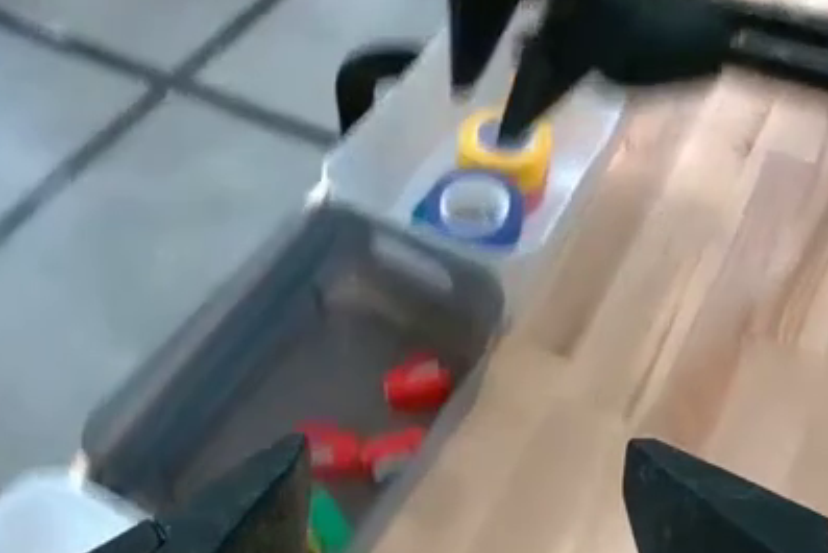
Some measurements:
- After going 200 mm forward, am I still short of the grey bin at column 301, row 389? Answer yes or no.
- Yes.
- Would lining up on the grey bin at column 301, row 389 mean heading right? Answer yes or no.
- No.
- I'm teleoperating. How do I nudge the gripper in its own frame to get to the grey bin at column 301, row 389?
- 80 mm left / 106 mm down / 300 mm forward.
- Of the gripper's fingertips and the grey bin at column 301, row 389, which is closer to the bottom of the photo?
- The gripper's fingertips.
